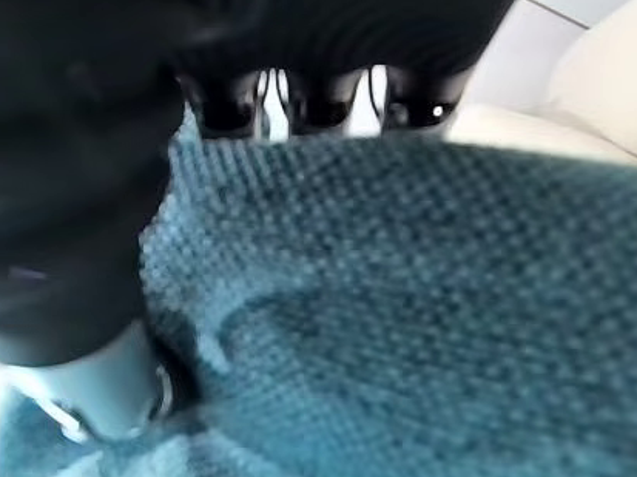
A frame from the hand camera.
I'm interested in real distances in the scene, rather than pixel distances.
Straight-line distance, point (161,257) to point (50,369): 2.9 centimeters.
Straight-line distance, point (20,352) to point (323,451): 5.4 centimeters.
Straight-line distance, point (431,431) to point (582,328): 2.8 centimeters.
